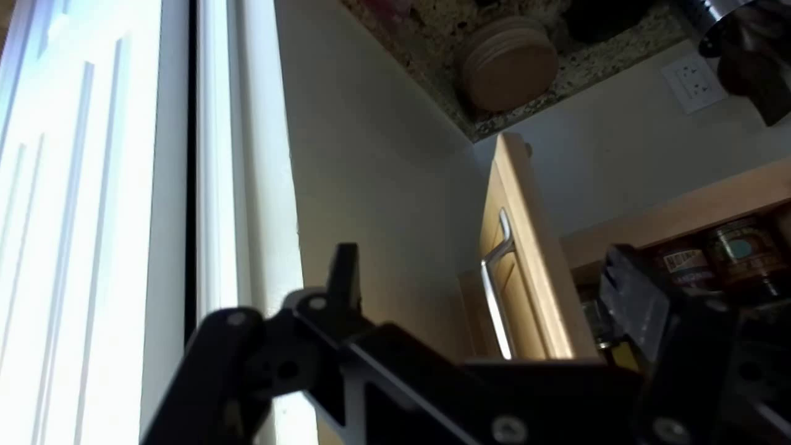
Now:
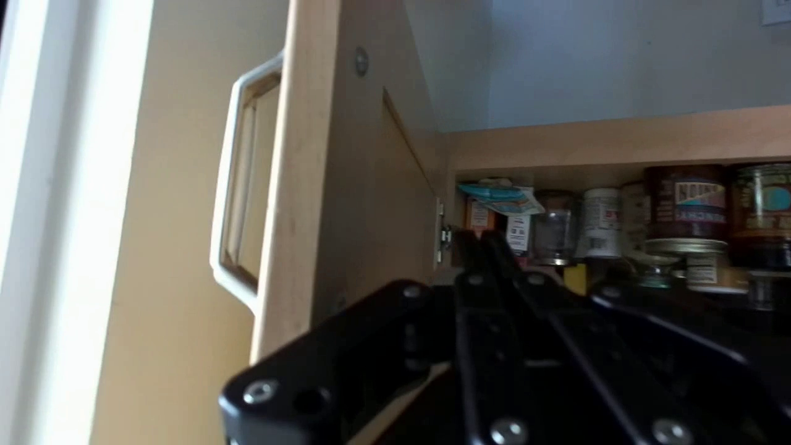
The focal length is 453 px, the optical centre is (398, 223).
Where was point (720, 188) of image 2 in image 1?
[698, 251]
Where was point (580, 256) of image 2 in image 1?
[619, 335]
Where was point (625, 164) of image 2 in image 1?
hidden
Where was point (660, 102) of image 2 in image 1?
[635, 190]
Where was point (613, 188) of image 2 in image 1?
hidden
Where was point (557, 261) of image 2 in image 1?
[602, 344]
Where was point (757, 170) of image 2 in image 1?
[719, 231]
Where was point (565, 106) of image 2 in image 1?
[561, 214]
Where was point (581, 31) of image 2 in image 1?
[551, 155]
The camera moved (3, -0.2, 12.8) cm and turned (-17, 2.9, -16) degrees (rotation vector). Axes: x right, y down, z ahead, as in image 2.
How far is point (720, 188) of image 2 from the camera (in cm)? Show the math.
Same point in image 1: (698, 251)
Lens distortion: small
With the camera's turn undone = (698, 251) rotated by (17, -2.9, 16) degrees = (666, 195)
Disparity in x = 666 - 720 = -54 px
Pixels from centre = 666 - 398 = 268 px
Depth = (focal length * move right - pixels from centre * move ahead) / disparity = (453 * 3 - 268 * 12.8) / (-54) = (1359 - 3430.4) / (-54) = -2071.4 / (-54) = 38.4 cm
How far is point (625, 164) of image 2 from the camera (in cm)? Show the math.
Same point in image 1: hidden, so can't triangulate
Estimated depth ~ 40.1 cm
